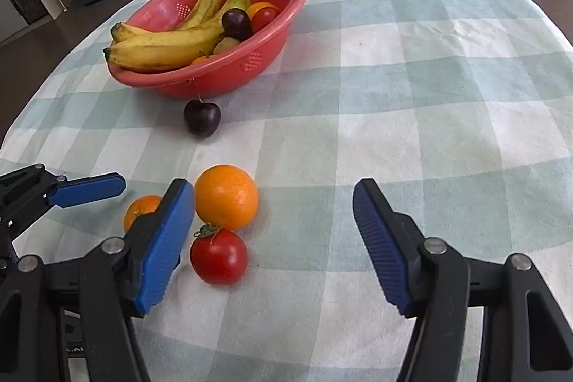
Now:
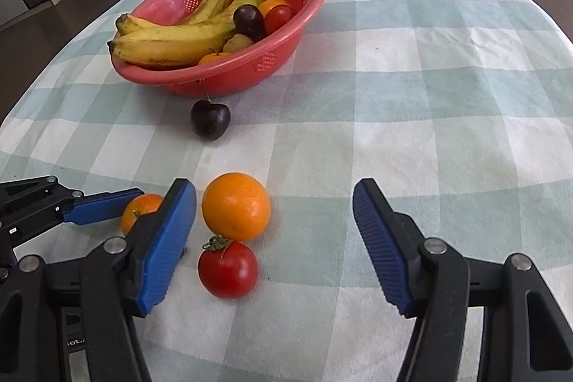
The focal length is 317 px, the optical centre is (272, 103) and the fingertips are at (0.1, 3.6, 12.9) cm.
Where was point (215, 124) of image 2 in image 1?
[206, 122]
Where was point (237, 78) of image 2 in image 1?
[225, 77]
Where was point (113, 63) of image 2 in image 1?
[109, 69]
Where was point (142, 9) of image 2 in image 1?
[136, 18]
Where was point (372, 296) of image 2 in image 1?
[359, 280]
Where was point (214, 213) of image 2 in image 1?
[205, 204]
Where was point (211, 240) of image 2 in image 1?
[201, 228]
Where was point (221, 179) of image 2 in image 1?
[210, 171]
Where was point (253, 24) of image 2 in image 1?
[241, 27]
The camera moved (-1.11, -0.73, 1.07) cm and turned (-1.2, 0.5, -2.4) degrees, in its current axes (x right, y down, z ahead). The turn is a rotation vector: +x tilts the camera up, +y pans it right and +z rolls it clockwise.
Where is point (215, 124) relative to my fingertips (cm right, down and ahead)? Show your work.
Same point in image 1: (206, 122)
Lens distortion: too large to triangulate
Depth by eye ≈ 21.6 cm
Right of the camera = (x − centre x) × depth ÷ focal length = (215 − 272) × 21.6 ÷ 317 = -3.9 cm
Down from the camera = (y − centre y) × depth ÷ focal length = (124 − 103) × 21.6 ÷ 317 = 1.4 cm
Offset = (right, down, depth) − fingertips = (-3.9, 1.4, 21.6) − (0.1, 3.6, 12.9) = (-4.0, -2.2, 8.7) cm
Would closing now pinch that exact spot? no
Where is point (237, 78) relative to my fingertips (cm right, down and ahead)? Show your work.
Same point in image 1: (225, 77)
Lens distortion: small
Without the rotation = (225, 77) rotated by (1.2, -0.5, 2.4) degrees = (223, 68)
Parallax in x = 223 − 237 = -14 px
Pixels from centre = 223 − 272 = -49 px
Depth = (focal length × move right − pixels from centre × move ahead) ÷ parallax = (317 × (-1.11) − (-49) × 1.07) ÷ (-14) = (-351.87 − (-52.43)) ÷ (-14) = -299.44 ÷ (-14) = 21.4 cm
Right of the camera = (x − centre x) × depth ÷ focal length = (237 − 272) × 21.4 ÷ 317 = -2.4 cm
Down from the camera = (y − centre y) × depth ÷ focal length = (78 − 103) × 21.4 ÷ 317 = -1.7 cm
Offset = (right, down, depth) − fingertips = (-2.4, -1.7, 21.4) − (0.1, 3.6, 12.9) = (-2.5, -5.3, 8.5) cm
Would closing now pinch that exact spot? no
